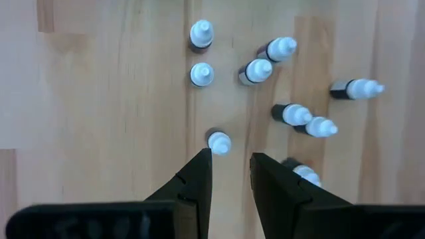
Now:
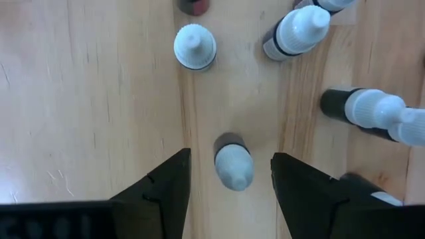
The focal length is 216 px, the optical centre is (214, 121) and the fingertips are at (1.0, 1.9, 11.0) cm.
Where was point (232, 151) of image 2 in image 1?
[219, 136]
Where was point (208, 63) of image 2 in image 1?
[209, 83]
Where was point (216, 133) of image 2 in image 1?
[207, 127]
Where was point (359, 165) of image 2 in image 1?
[295, 152]
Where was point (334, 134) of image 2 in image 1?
[279, 130]
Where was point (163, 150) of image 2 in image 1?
[172, 135]
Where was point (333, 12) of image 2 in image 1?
[277, 61]
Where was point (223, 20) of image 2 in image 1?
[216, 57]
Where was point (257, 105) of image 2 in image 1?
[234, 110]
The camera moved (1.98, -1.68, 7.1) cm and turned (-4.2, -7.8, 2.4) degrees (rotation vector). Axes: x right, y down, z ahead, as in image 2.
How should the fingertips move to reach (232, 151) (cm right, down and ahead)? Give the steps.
Match in image 1: (219, 136)
Lens distortion: small
Without the rotation = (219, 136) rotated by (4.2, 7.8, -2.4) degrees = (249, 119)
Parallax in y = 119 - 151 = -32 px
Pixels from centre = 119 - 121 = -2 px
Depth = (focal length × move down - pixels from centre × move ahead) / parallax = (216 × (-1.68) - (-2) × 7.1) / (-32) = (-362.88 - (-14.2)) / (-32) = -348.68 / (-32) = 10.9 cm
Right of the camera = (x - centre x) × depth / focal length = (232 - 214) × 10.9 / 216 = 0.9 cm
Down from the camera = (y - centre y) × depth / focal length = (151 - 121) × 10.9 / 216 = 1.5 cm
From the fingertips = (right, down, depth) - fingertips = (0.9, 1.5, 10.9) - (1.0, 1.9, 11.0) = (-0.1, -0.4, -0.1) cm
Between the fingers? yes
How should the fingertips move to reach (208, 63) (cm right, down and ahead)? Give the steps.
Match in image 1: (209, 83)
Lens distortion: small
Without the rotation = (209, 83) rotated by (4.2, 7.8, -2.4) degrees = (237, 66)
Parallax in x = 237 - 208 = 29 px
Pixels from centre = 237 - 214 = 23 px
Depth = (focal length × move right - pixels from centre × move ahead) / parallax = (216 × 1.98 - 23 × 7.1) / 29 = (427.68 - 163.3) / 29 = 264.38 / 29 = 9.1 cm
Right of the camera = (x - centre x) × depth / focal length = (208 - 214) × 9.1 / 216 = -0.3 cm
Down from the camera = (y - centre y) × depth / focal length = (63 - 121) × 9.1 / 216 = -2.4 cm
From the fingertips = (right, down, depth) - fingertips = (-0.3, -2.4, 9.1) - (1.0, 1.9, 11.0) = (-1.3, -4.3, -1.9) cm
Between the fingers? no
